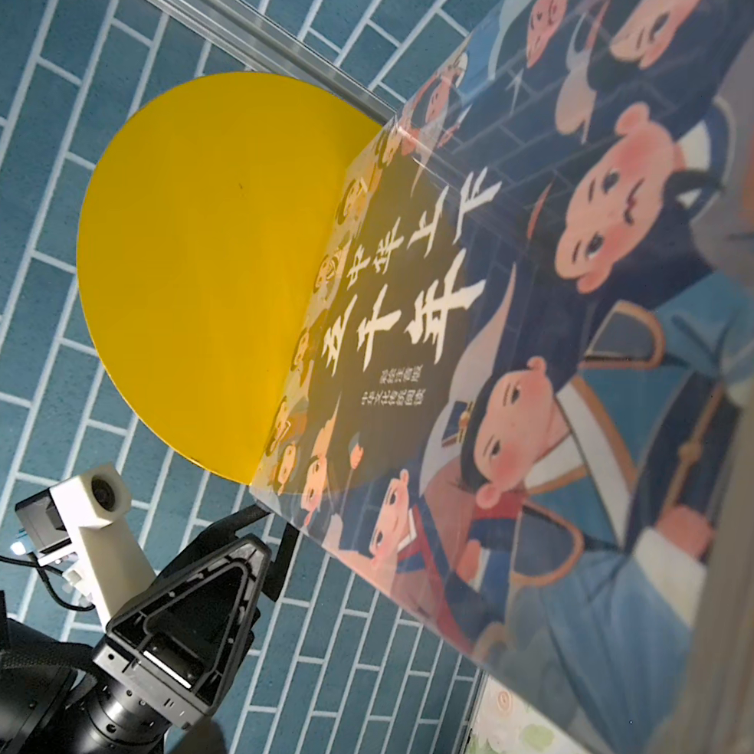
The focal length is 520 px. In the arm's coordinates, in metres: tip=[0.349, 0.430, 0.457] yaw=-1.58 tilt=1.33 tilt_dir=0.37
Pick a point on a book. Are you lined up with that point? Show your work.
Book: at (558, 346)
Going straight down, the gripper lands at: (432, 748)
Gap right in the image ≈ 0.049 m
Gap up in the image ≈ 0.056 m
Image right, in the arm's axes = (cos(yaw), sin(yaw)) = (cos(-1.58), sin(-1.58)) = (-0.009, -1.000)
Image up, in the arm's axes = (-sin(yaw), cos(yaw)) = (1.000, -0.009)
Move = gap right × image right + gap up × image up = 0.049 × (-0.009, -1.000) + 0.056 × (1.000, -0.009) = (0.056, -0.050) m
Target = tip + move = (0.349, 0.430) + (0.056, -0.050) = (0.405, 0.380) m
Length of the move = √(0.056² + (-0.050)²) = 0.075 m
Lined up (within 0.02 m)? 0.075 ≥ 0.02, so no
